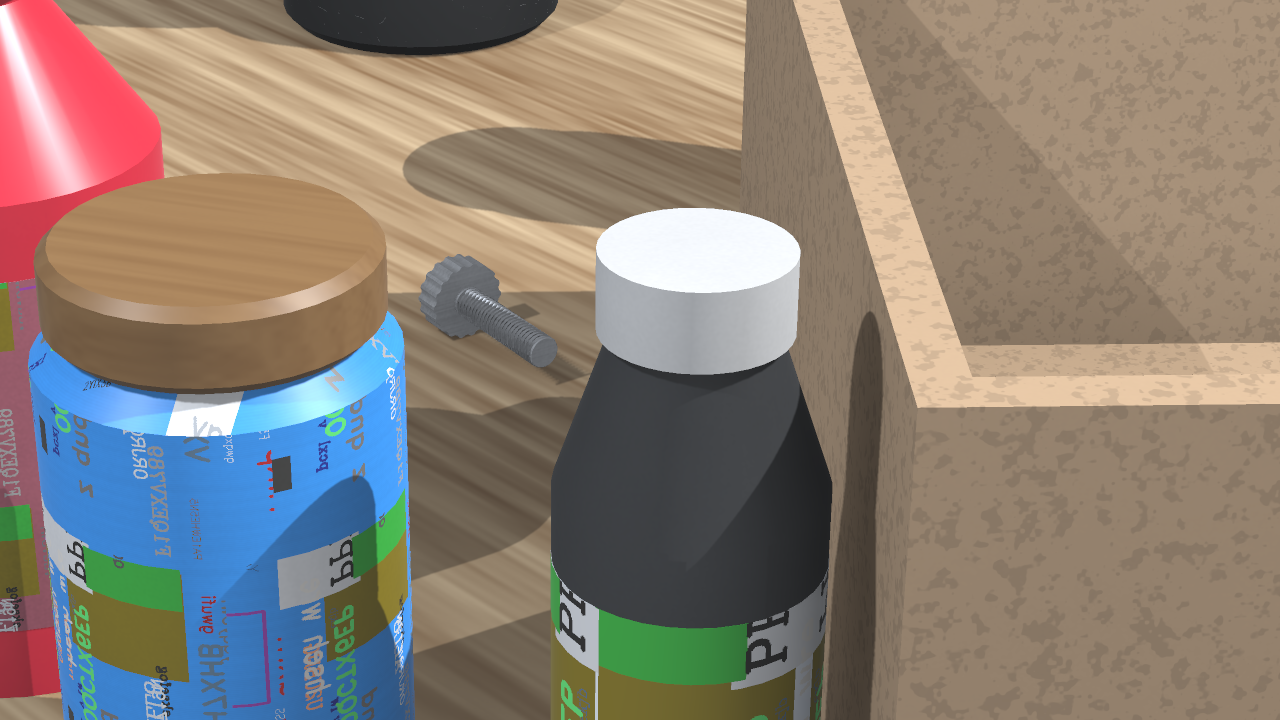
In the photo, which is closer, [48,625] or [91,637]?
[91,637]

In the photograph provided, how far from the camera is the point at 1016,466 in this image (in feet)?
1.208

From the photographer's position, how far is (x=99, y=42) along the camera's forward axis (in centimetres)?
83.0

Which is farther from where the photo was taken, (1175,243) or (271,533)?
(1175,243)

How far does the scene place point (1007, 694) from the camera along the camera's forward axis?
0.386m

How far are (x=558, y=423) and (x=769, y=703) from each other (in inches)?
8.42

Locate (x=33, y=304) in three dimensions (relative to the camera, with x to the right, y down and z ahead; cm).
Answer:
(-10.8, -1.0, 47.4)

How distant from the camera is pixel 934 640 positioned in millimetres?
381

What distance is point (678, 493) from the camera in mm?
386

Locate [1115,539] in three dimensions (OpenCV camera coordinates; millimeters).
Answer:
(67, 25, 374)

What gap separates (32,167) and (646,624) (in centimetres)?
14.9

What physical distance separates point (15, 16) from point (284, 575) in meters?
0.120

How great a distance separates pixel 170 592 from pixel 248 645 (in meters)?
0.015

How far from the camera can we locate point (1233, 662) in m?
0.385

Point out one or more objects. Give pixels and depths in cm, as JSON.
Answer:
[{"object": "bottle", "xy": [691, 485], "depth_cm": 38.6}]

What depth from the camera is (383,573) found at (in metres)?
0.438

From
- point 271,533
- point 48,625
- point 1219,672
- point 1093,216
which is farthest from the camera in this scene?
point 1093,216

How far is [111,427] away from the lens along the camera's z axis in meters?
0.410
